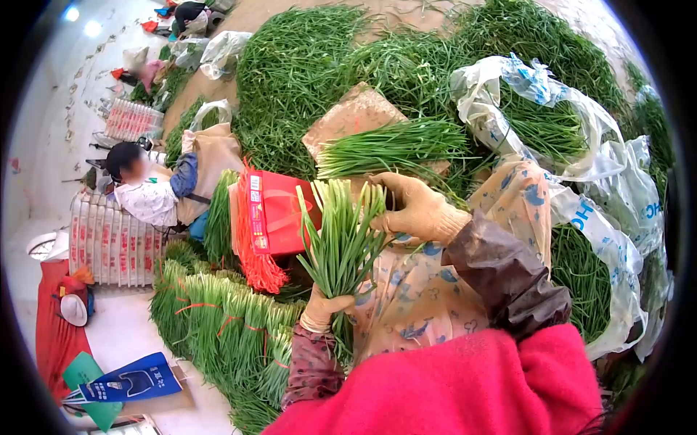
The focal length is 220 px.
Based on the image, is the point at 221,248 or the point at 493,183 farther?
the point at 221,248

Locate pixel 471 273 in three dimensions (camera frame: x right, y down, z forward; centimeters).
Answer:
(17.2, 7.2, 25.5)

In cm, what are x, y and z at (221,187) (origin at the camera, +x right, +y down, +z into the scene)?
(-52.5, -14.1, 86.1)

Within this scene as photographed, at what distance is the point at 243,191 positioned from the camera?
712 mm

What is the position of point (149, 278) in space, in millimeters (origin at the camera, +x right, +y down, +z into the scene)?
(-1679, 510, 1335)

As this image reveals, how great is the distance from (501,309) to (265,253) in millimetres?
629

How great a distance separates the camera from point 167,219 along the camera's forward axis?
929mm

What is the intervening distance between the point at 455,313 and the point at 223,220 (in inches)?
37.57

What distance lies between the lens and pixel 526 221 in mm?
307

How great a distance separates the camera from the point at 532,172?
1.014ft

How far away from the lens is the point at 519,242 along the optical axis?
0.235 meters

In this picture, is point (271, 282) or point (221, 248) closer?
point (271, 282)

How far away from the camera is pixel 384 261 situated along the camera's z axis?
0.534 m

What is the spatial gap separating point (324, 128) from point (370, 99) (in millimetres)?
193

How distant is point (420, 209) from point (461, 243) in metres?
0.066

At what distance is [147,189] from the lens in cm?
75.5

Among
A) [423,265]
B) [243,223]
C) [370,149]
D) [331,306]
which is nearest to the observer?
[331,306]

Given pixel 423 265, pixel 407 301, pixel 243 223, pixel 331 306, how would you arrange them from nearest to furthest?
pixel 331 306
pixel 407 301
pixel 423 265
pixel 243 223

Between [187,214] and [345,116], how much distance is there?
964mm

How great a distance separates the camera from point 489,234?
233mm

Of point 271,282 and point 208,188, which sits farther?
point 208,188

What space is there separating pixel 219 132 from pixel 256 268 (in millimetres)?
1002

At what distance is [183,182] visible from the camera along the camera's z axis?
85.9 centimetres
